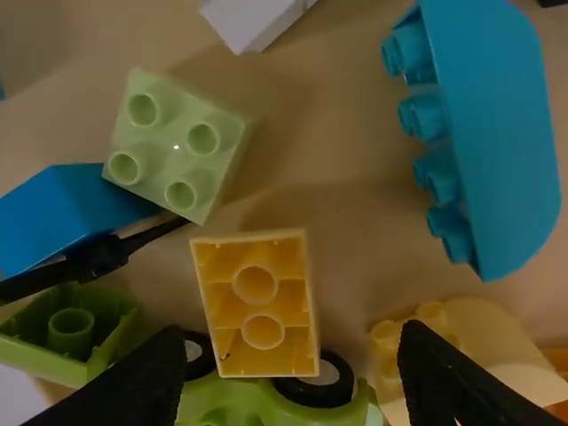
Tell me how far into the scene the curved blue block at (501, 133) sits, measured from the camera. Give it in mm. about 71 mm
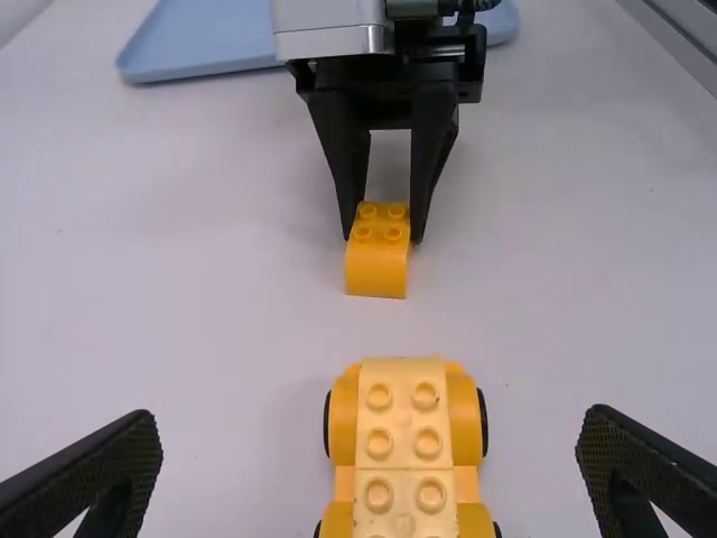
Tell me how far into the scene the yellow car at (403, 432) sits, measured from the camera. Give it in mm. about 145 mm
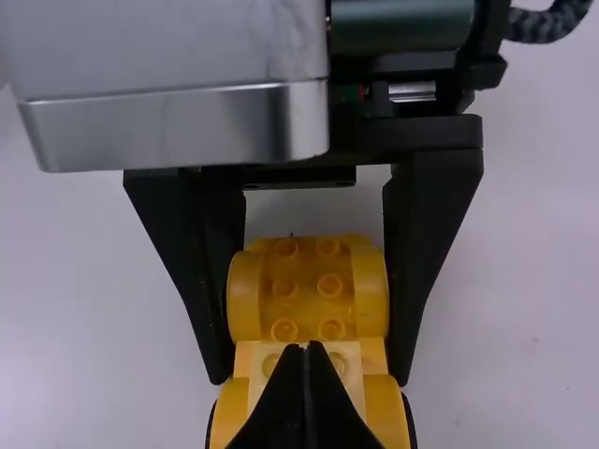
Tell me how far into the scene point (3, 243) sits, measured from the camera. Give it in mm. about 184 mm
